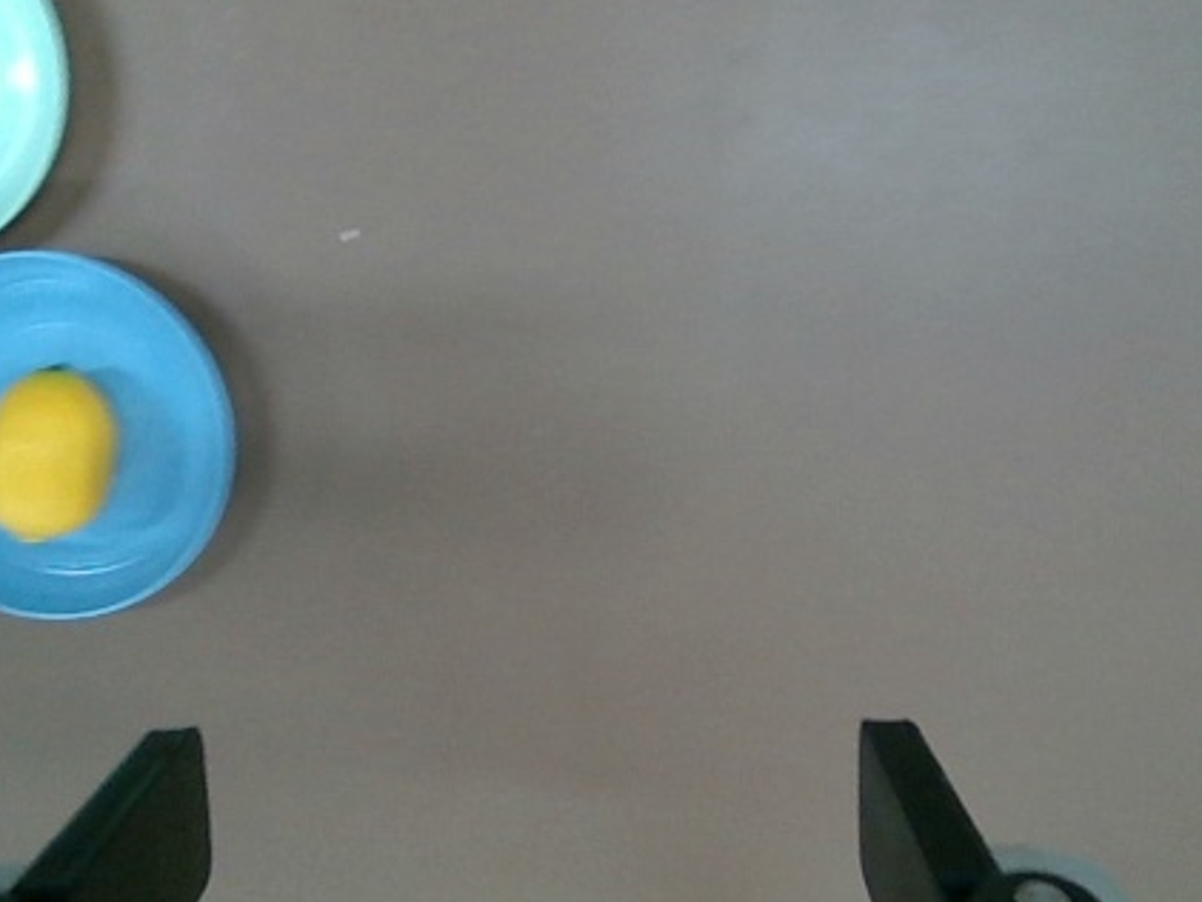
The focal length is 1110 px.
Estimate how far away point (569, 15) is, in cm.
56.6
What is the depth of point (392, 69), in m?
0.573
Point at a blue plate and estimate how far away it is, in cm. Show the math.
Pixel: (12, 315)
Edge pixels: (45, 252), (45, 617)
Span in the image = 617 − 252 = 365 px
Physical span ≈ 19.9 cm
Distance from the camera = focal length × physical span ÷ span in the image = 1110 × 19.9 ÷ 365 = 60.5 cm
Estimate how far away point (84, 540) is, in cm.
60.2
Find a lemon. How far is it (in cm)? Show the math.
Pixel: (49, 429)
Edge pixels: (45, 369), (45, 538)
Span in the image = 538 − 369 = 169 px
Physical span ≈ 8.6 cm
Distance from the camera = focal length × physical span ÷ span in the image = 1110 × 8.6 ÷ 169 = 56.5 cm
